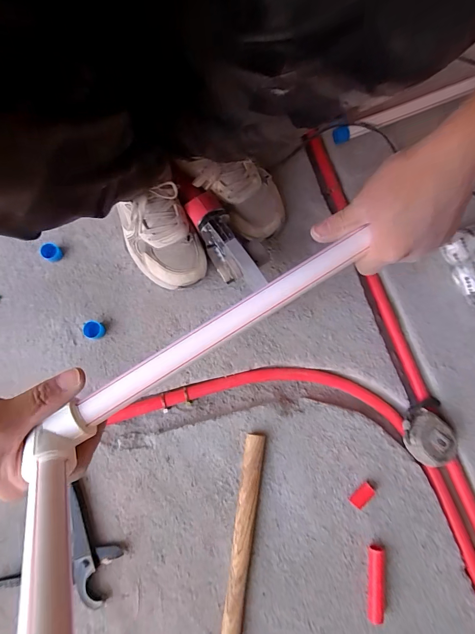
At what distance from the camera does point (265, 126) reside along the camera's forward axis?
324 mm

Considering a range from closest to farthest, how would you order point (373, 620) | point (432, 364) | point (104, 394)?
point (104, 394) → point (373, 620) → point (432, 364)

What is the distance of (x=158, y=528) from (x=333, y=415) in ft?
1.003

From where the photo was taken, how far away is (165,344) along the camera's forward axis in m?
0.542

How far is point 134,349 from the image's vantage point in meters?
0.541

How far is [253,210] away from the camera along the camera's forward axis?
54.1 centimetres

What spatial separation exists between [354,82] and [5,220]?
248 mm

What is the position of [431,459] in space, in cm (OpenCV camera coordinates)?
(27.2, 20.0, 46.7)

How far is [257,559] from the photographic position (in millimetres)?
471

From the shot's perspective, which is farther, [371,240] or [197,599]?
[197,599]

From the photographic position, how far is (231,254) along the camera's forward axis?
474 mm

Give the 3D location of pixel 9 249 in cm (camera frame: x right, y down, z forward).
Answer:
(-39.5, -11.8, 57.8)

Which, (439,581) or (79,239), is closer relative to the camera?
(439,581)

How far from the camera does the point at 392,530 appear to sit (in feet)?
1.568

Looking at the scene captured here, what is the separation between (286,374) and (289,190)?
329mm

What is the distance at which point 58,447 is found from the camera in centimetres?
25.2

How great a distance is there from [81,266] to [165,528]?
0.434 metres

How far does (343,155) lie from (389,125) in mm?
89

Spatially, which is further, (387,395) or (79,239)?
(79,239)

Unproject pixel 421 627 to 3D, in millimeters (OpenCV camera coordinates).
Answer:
(249, 419, 450)

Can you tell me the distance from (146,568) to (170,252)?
1.499 ft

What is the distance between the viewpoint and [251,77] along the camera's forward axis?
261mm

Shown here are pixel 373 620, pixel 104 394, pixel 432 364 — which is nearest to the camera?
pixel 104 394
